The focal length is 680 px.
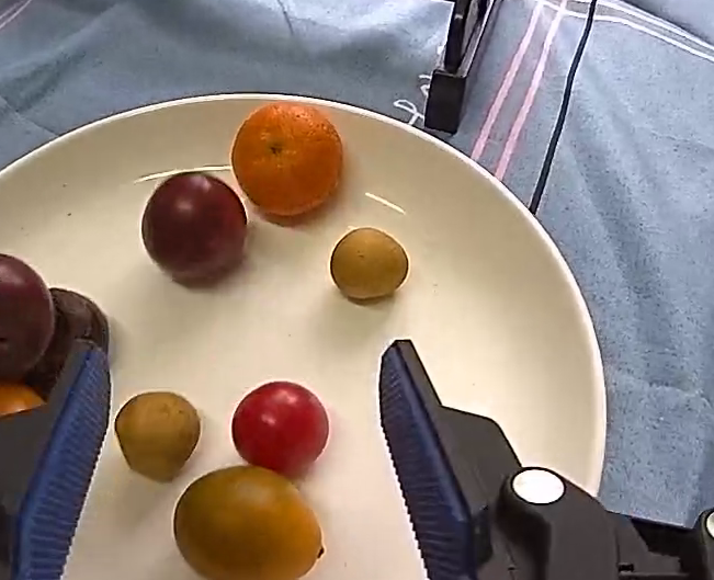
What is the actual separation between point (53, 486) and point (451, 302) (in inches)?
7.19

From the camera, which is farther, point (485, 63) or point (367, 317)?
point (485, 63)

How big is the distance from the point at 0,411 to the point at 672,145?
315 mm

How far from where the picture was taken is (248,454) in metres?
0.201

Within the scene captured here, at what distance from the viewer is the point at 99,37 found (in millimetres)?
351

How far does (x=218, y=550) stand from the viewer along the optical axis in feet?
0.568

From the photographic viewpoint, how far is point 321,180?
25.4 centimetres

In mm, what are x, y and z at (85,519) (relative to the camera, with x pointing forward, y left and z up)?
(202, 86, -79)

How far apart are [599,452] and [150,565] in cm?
14.0

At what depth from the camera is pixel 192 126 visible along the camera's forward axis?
27.6cm

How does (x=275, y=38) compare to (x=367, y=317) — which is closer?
(x=367, y=317)

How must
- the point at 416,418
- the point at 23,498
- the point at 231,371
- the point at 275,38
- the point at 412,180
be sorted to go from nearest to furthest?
the point at 23,498 < the point at 416,418 < the point at 231,371 < the point at 412,180 < the point at 275,38

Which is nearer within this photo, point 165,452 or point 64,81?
point 165,452

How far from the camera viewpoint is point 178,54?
352 millimetres

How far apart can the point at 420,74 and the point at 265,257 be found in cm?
14.6

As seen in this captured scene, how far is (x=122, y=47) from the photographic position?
0.351 metres

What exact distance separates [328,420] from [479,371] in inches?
2.33

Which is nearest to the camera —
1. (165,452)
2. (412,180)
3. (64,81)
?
(165,452)

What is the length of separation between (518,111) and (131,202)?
0.192m

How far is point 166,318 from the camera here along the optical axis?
24.8cm

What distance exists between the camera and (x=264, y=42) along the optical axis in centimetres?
36.0

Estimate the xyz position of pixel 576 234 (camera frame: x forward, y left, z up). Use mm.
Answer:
(281, -95, 22)

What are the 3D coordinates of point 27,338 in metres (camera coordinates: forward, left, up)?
(0.191, 0.100, -0.017)
